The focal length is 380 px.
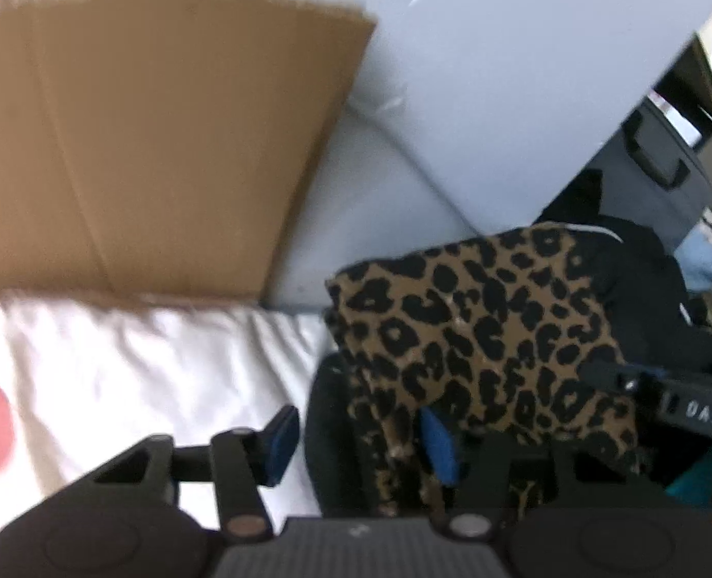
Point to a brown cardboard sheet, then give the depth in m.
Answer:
(122, 132), 0.132 m

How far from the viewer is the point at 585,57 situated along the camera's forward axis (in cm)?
17.5

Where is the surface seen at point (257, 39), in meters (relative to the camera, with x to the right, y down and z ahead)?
(-0.034, -0.087, 0.107)

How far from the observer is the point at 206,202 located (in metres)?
0.175

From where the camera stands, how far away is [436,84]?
7.48 inches

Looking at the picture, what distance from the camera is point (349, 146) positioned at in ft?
0.697

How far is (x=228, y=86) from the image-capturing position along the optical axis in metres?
0.123

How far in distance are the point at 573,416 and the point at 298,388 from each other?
0.585 ft

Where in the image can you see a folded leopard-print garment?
(486, 332)

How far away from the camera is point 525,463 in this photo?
79 millimetres

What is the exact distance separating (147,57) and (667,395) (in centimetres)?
26.4

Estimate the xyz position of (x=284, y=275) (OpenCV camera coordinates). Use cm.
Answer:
(-4.9, -1.0, 25.8)

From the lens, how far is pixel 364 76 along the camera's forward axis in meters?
0.180

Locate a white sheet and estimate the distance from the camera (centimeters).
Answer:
(122, 373), 18.0 centimeters

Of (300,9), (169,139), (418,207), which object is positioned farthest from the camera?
(418,207)

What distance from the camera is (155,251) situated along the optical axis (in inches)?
8.10

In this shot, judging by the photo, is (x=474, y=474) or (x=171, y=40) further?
(x=171, y=40)

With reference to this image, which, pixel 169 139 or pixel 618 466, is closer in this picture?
pixel 618 466

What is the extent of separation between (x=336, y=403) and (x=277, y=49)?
174 millimetres

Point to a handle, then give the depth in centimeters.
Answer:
(650,166), 39.5 centimeters

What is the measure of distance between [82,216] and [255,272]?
114mm
